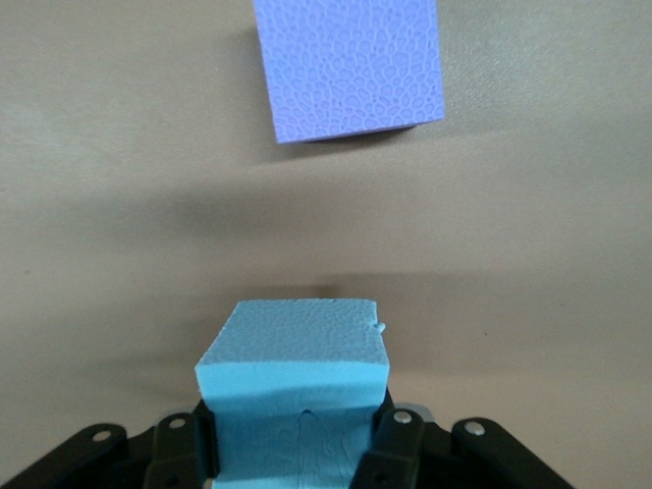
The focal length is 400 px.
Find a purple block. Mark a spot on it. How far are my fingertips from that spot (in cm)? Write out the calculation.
Where the fingertips would meet: at (302, 389), depth ≈ 16.4 cm
Purple block: at (348, 67), depth ≈ 12.5 cm
Ahead = object depth − fingertip depth = 12.5 − 16.4 = -3.9 cm
Right of the fingertips ≈ 1.7 cm
Down from the fingertips ≈ -11.6 cm
Total distance = √(ahead² + right² + down²) = √((-3.9)² + 1.7² + (-11.6)²) = 12.4 cm
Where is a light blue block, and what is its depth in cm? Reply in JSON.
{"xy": [292, 388], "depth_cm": 11.6}
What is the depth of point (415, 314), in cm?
20.8
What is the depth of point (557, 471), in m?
0.229
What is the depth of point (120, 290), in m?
0.212
